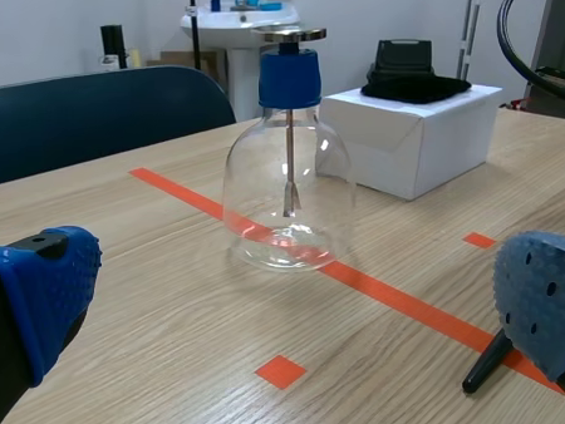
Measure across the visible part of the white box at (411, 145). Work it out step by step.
Physical size ≈ 8.2 cm
Edges: (410, 104), (413, 198)
Size in pixels = √((413 - 410)² + (198 - 104)²) = 94 px
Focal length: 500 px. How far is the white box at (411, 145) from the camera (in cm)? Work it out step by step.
Distance = focal length × physical size / size in pixels = 500 × 8.2 / 94 = 43.6 cm
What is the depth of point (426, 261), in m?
0.355
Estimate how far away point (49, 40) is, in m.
1.805
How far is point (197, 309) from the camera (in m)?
0.309
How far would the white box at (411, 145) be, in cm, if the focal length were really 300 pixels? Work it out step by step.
Distance = focal length × physical size / size in pixels = 300 × 8.2 / 94 = 26.2 cm
